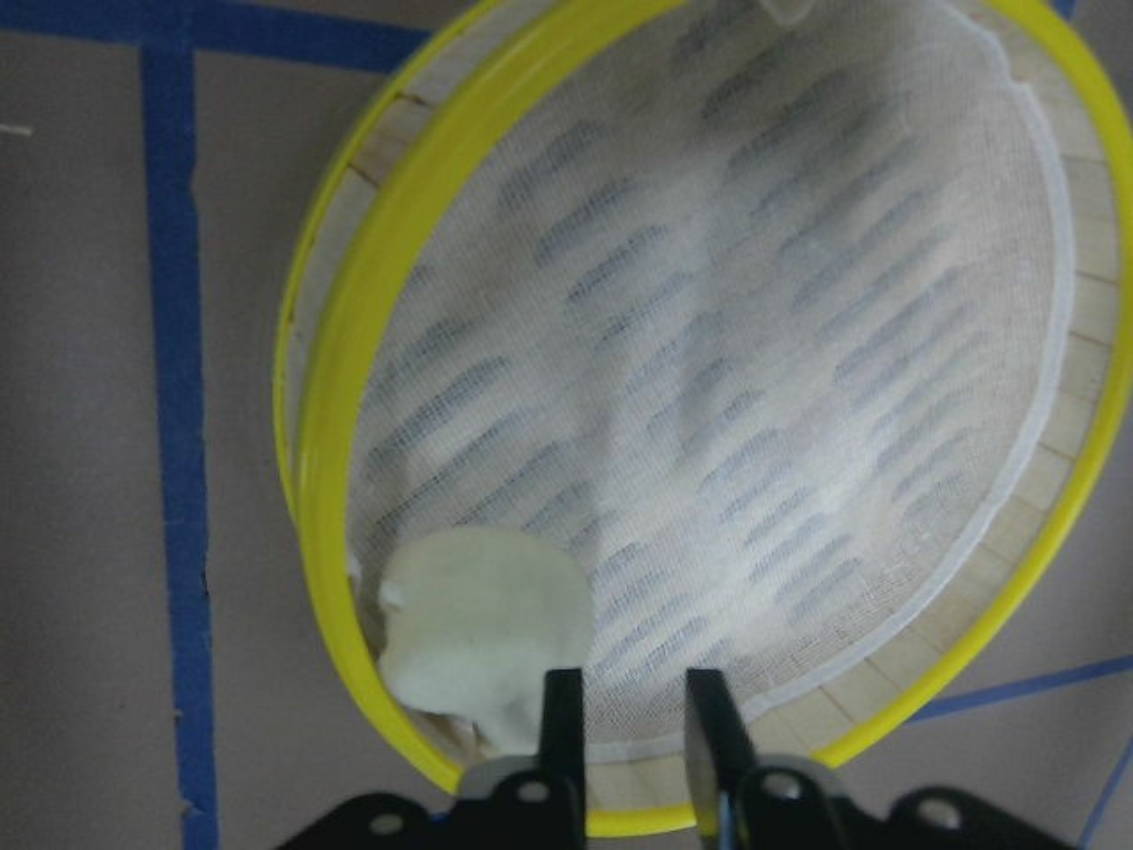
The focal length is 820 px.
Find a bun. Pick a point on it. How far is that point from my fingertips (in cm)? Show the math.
Where the fingertips would meet: pixel (634, 721), depth ≈ 16.0 cm
Bun: pixel (480, 633), depth ≈ 19.4 cm
Forward = object depth - fingertip depth = 19.4 - 16.0 = 3.4 cm
Right of the fingertips ≈ -3.4 cm
Down from the fingertips ≈ -0.9 cm
Straight-line distance = √(forward² + right² + down²) = √(3.4² + (-3.4)² + (-0.9)²) = 4.9 cm
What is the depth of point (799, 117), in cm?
19.5
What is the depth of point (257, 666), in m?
0.230
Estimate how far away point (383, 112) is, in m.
0.172
